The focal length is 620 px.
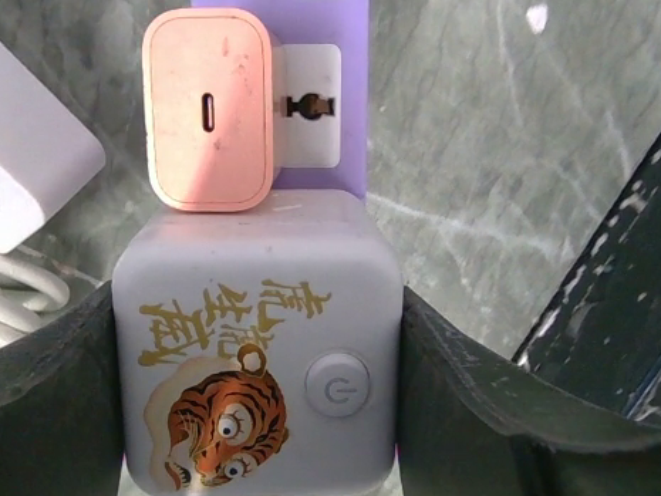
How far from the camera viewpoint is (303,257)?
113mm

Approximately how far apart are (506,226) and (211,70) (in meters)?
0.167

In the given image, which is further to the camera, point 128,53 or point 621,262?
point 621,262

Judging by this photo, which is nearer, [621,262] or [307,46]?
[307,46]

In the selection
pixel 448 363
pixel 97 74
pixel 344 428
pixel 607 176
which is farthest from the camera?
pixel 607 176

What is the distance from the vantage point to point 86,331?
106 mm

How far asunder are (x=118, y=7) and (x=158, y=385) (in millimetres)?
150

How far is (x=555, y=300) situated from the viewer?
0.893 feet

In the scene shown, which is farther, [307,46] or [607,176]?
[607,176]

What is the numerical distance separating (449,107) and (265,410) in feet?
0.522

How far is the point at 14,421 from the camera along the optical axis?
7.8 cm

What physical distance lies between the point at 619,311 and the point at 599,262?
2.6 centimetres

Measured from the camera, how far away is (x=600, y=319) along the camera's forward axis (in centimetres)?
27.6

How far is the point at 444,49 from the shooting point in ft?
0.765

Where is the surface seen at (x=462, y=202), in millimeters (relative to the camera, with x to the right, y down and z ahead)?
(53, -19, 252)

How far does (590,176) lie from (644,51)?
0.053 m

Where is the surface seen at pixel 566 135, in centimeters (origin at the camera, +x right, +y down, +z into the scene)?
(9.5, -4.6, 25.2)

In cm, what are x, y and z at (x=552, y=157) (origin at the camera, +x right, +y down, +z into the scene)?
(9.0, -3.7, 25.3)

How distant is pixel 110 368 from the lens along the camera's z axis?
118 mm

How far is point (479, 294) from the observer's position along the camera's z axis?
265 mm

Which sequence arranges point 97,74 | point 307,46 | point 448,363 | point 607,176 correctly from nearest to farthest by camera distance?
point 448,363 < point 307,46 < point 97,74 < point 607,176

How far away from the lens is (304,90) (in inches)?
6.52
